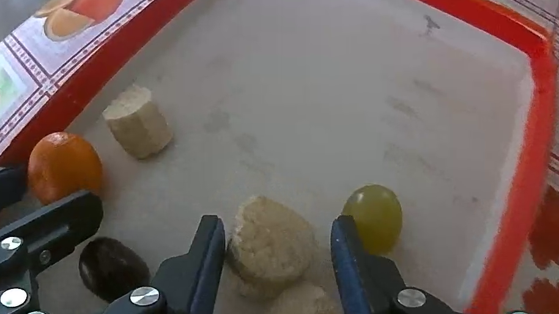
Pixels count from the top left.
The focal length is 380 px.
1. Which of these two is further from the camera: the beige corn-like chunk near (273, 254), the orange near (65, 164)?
The orange
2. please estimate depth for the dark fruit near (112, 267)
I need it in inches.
4.8 in
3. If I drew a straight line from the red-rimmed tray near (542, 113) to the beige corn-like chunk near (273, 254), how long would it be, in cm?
13.1 cm
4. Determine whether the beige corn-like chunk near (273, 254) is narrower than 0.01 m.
Nope
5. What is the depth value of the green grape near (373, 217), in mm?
123 mm
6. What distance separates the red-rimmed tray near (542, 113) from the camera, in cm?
13.5 cm
